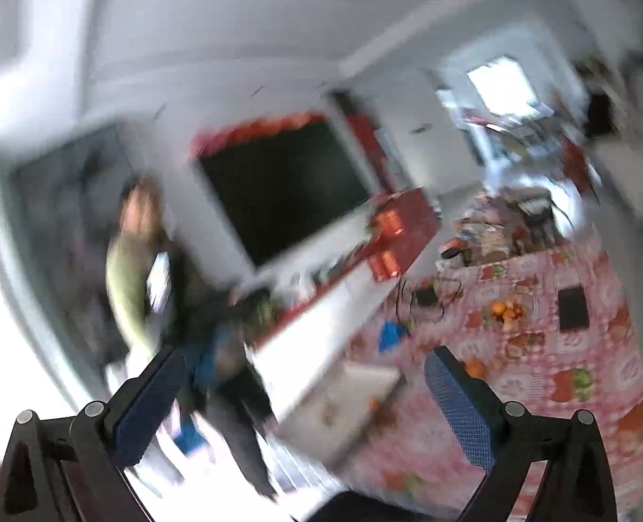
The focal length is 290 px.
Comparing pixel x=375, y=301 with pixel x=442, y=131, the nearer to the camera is pixel x=375, y=301.
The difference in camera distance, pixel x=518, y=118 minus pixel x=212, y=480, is 2.88 meters.
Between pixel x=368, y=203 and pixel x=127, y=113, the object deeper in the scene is pixel x=368, y=203.
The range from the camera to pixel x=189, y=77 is 2.17 meters.
